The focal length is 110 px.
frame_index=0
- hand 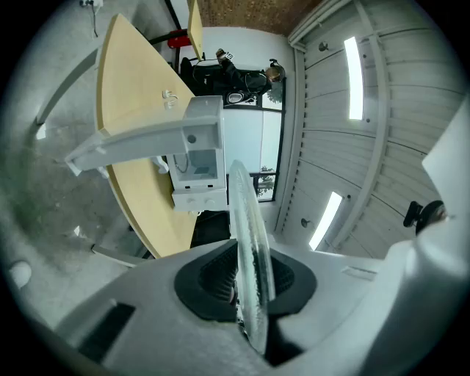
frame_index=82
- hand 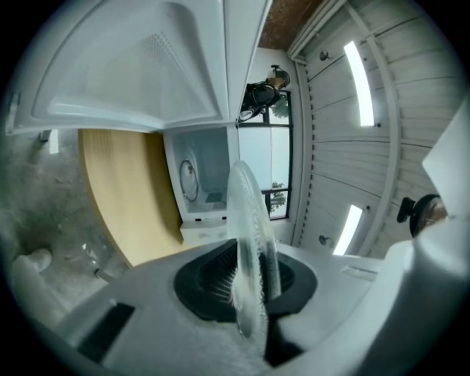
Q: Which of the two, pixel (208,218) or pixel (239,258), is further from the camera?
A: Pixel (208,218)
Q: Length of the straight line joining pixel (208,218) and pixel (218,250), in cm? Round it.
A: 33 cm
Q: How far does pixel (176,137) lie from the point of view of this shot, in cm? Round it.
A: 33 cm
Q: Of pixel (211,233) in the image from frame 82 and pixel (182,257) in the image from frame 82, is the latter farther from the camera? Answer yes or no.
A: No
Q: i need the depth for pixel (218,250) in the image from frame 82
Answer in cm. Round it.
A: 8 cm
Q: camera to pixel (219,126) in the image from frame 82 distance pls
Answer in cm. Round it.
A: 31 cm
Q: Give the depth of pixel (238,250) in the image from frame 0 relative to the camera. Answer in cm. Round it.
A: 10 cm
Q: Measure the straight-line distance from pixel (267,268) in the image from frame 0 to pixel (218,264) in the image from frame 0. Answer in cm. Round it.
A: 4 cm
